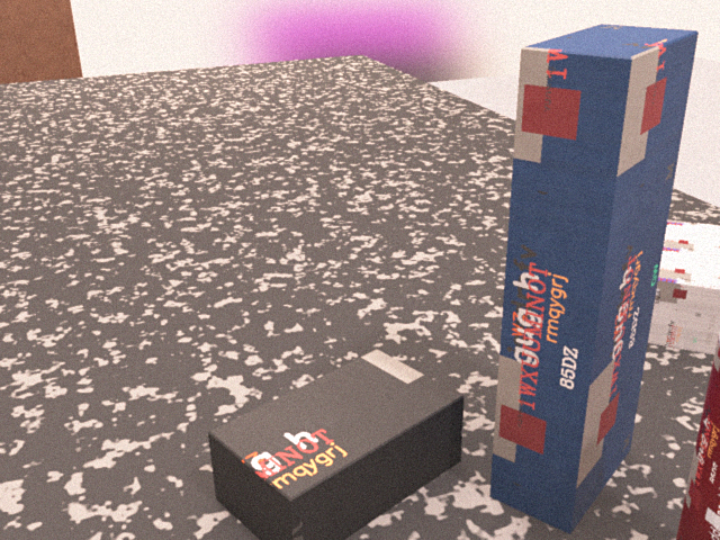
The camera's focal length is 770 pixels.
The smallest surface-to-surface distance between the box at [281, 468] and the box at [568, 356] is 2.6 cm.
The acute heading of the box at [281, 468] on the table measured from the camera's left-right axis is 42°.
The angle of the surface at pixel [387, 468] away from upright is 0°.
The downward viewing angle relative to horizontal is 25°.
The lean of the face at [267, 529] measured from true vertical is 0°.
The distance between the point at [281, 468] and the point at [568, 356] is 13.7 cm.
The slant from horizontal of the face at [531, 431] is 90°.
